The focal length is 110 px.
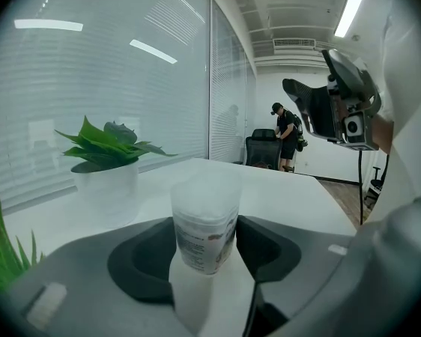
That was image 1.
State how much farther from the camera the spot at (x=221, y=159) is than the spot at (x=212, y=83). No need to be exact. Around 33 centimeters.
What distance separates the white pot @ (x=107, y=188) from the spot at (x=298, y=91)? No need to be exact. Around 30 centimeters.
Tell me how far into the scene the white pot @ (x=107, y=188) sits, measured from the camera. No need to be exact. Around 12 centimeters.
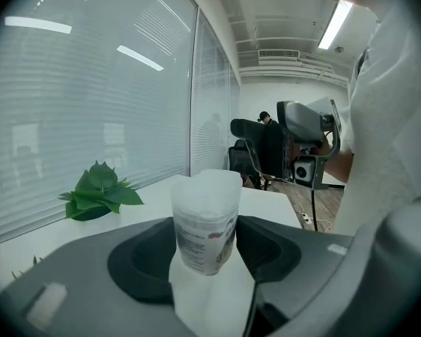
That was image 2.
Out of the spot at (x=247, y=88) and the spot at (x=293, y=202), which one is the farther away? The spot at (x=247, y=88).
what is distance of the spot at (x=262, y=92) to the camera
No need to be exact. Around 234 centimeters.
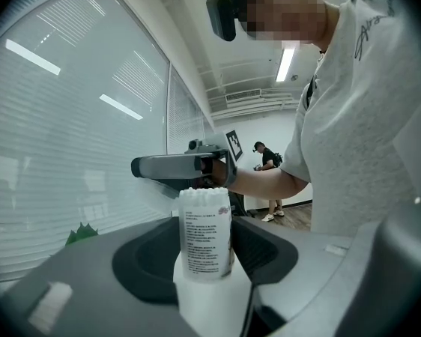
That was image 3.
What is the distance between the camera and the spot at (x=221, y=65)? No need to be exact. Around 184 centimeters.
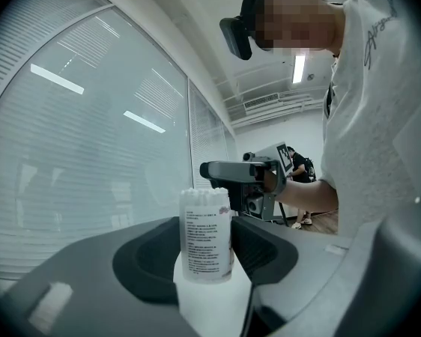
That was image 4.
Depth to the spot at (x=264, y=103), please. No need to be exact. Around 227 centimeters.
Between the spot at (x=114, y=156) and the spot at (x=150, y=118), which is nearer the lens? The spot at (x=114, y=156).
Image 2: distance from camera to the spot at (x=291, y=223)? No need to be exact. Around 27 centimeters.
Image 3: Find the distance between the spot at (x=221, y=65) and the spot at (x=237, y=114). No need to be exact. Around 130 centimeters.
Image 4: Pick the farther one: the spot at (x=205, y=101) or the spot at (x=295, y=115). The spot at (x=295, y=115).
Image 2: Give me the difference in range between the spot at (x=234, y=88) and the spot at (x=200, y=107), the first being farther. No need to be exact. Around 101 centimeters.
